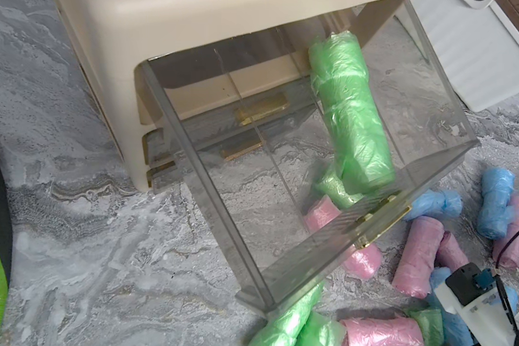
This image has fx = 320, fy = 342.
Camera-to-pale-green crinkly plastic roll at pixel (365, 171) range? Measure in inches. ~8.6 inches.
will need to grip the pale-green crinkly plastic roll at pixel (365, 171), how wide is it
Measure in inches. ~1.4 inches.
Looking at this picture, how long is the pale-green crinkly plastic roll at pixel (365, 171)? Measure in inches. ~4.1 inches.
